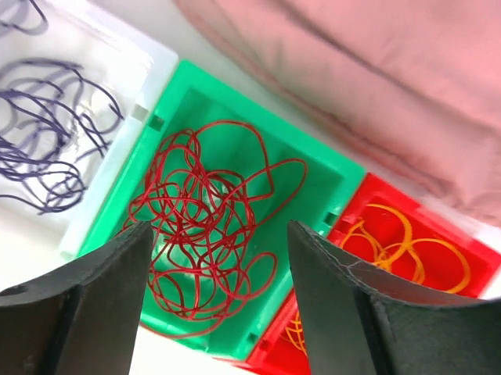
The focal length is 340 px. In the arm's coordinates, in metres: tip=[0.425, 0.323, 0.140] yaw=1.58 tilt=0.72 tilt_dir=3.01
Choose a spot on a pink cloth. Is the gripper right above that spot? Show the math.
Pink cloth: pixel (419, 76)
Spot straight below the gripper: (202, 185)
Gap right in the picture ~ 0.157 m
Gap up in the picture ~ 0.081 m
Picture right, in the arm's axes = (cos(yaw), sin(yaw)) = (cos(1.58), sin(1.58)) = (-0.009, 1.000)
Picture up, in the arm's axes = (-sin(yaw), cos(yaw)) = (-1.000, -0.009)
Move = gap right * picture right + gap up * picture up = 0.157 * (-0.009, 1.000) + 0.081 * (-1.000, -0.009) = (-0.082, 0.156) m
Target = tip + move = (0.425, 0.323) + (-0.082, 0.156) = (0.343, 0.479) m
Length of the move = sqrt((-0.082)**2 + 0.156**2) = 0.176 m
Lined up (within 0.02 m)? 0.176 >= 0.02, so no
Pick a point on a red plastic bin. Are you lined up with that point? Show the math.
Red plastic bin: pixel (443, 267)
Spot straight below the gripper: (202, 185)
Gap right in the picture ~ 0.172 m
Gap up in the picture ~ -0.057 m
Picture right, in the arm's axes = (cos(yaw), sin(yaw)) = (cos(1.58), sin(1.58)) = (-0.009, 1.000)
Picture up, in the arm's axes = (-sin(yaw), cos(yaw)) = (-1.000, -0.009)
Move = gap right * picture right + gap up * picture up = 0.172 * (-0.009, 1.000) + (-0.057) * (-1.000, -0.009) = (0.055, 0.173) m
Target = tip + move = (0.425, 0.323) + (0.055, 0.173) = (0.480, 0.496) m
Length of the move = sqrt(0.055**2 + 0.173**2) = 0.182 m
Lined up (within 0.02 m)? 0.182 >= 0.02, so no
